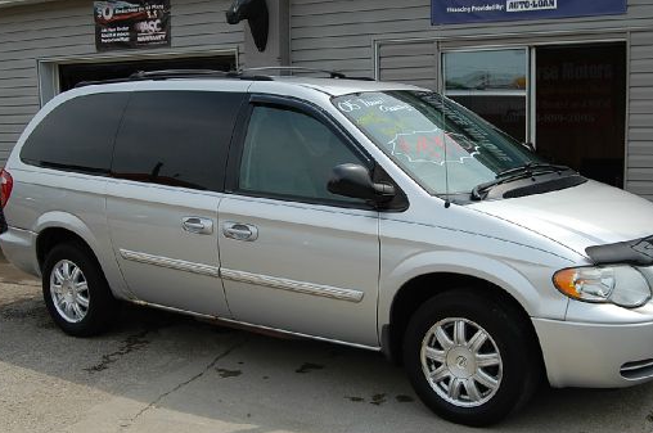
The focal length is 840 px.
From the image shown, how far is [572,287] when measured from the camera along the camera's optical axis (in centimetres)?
405

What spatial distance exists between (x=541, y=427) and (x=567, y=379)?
0.40 m

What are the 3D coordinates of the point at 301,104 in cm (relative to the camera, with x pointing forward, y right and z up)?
(507, -15, 67)

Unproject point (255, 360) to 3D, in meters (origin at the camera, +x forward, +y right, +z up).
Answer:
(5.67, -0.48, -0.97)

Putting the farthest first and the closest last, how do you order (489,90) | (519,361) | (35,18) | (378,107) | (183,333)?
(35,18), (489,90), (183,333), (378,107), (519,361)

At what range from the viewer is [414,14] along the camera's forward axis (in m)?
8.66

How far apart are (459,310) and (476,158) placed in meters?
1.09

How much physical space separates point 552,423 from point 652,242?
3.62 ft

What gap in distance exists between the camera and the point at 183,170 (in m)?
5.50

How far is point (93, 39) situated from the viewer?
11.1m

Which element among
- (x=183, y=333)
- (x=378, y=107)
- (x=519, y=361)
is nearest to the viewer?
(x=519, y=361)

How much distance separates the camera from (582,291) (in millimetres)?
4052

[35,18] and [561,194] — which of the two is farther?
[35,18]

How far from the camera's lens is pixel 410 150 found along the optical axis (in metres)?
4.87

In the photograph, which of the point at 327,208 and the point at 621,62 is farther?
the point at 621,62

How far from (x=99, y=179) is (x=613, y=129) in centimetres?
652

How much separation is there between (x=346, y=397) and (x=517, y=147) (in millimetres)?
2009

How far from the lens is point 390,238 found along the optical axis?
14.9ft

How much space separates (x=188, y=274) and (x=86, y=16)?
675 centimetres

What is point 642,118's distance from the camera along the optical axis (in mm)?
7653

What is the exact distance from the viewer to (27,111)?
1183 cm

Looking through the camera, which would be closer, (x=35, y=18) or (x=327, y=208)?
(x=327, y=208)

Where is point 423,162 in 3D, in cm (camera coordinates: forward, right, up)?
(480, 56, 31)
